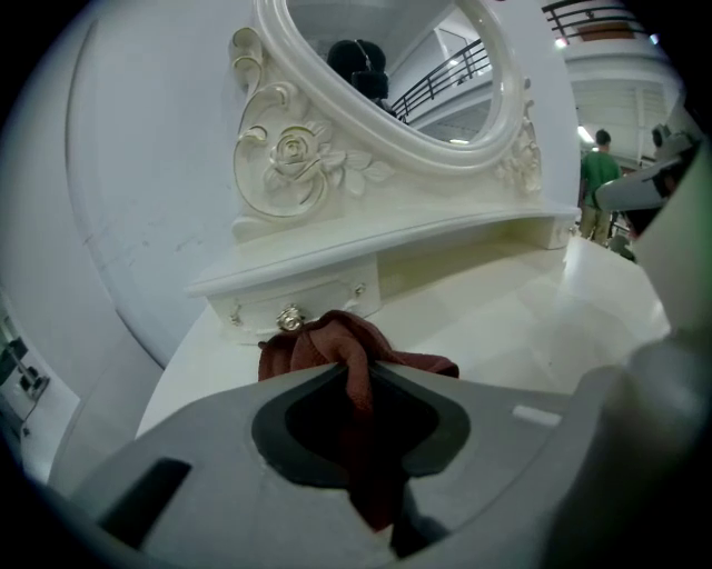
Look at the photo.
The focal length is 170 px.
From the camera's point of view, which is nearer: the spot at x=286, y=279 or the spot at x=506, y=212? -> The spot at x=286, y=279.
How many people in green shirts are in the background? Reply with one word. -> One
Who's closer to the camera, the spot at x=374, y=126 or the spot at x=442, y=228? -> The spot at x=442, y=228.
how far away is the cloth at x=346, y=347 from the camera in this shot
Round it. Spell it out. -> Eleven centimetres.
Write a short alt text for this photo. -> A gripper holds a brown cloth over a white vanity table with an ornate mirror.
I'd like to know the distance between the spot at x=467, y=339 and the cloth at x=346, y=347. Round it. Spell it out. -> Eleven centimetres.
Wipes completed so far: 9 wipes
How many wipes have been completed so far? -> 9 wipes
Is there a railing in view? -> Yes, there is.
